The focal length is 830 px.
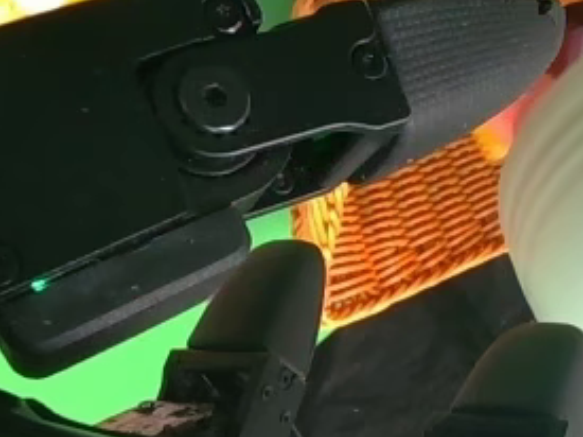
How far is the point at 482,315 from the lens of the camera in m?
0.93

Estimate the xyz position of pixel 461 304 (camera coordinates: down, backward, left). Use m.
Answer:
(0.099, -0.932, -0.195)

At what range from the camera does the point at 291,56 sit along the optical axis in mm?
89

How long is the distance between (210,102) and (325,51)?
0.01m

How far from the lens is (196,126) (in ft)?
0.27

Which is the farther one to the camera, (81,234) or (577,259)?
(577,259)

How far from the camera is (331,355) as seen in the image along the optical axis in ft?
2.98

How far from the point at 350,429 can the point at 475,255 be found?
0.49 m

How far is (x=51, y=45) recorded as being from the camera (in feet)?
0.27

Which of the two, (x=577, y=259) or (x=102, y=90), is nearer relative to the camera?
(x=102, y=90)

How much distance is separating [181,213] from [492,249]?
1.304 ft

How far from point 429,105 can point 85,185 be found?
1.57 inches

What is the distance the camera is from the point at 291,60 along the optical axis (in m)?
0.09

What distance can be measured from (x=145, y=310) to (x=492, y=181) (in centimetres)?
41.3

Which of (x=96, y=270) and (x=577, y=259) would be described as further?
(x=577, y=259)

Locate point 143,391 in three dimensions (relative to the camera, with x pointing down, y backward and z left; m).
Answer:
(0.114, -0.549, 0.097)

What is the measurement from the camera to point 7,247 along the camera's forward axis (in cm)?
7.6

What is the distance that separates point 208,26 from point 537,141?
0.808 feet

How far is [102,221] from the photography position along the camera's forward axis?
0.260 ft

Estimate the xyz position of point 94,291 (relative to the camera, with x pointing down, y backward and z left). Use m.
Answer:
(0.007, -0.079, 0.018)

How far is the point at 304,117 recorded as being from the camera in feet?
0.29
